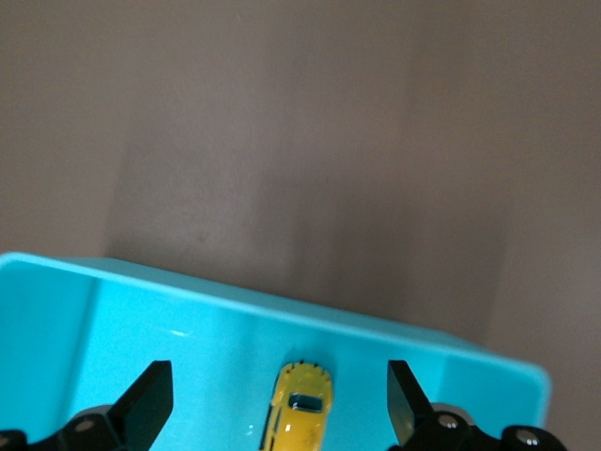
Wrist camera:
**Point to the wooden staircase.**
I can't answer that: there isn't a wooden staircase in the photo.

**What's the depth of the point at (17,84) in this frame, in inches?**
about 11.0 in

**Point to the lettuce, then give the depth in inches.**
I'd need a view that shows the lettuce, and this one doesn't.

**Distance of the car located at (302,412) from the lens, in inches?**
about 9.8 in

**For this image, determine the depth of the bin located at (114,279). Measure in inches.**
about 7.3 in

